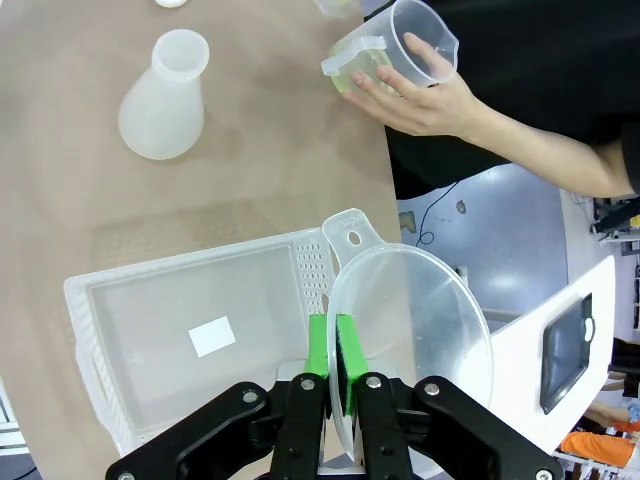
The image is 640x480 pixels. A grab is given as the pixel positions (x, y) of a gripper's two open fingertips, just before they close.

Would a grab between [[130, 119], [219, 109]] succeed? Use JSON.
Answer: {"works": false, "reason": "misses"}

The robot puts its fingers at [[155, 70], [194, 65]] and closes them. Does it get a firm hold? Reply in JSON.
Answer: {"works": false, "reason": "too_narrow"}

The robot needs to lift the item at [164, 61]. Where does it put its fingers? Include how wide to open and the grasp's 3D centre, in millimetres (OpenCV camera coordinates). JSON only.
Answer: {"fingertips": [[129, 85], [221, 73]], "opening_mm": 84, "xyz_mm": [-127, -143, 275]}

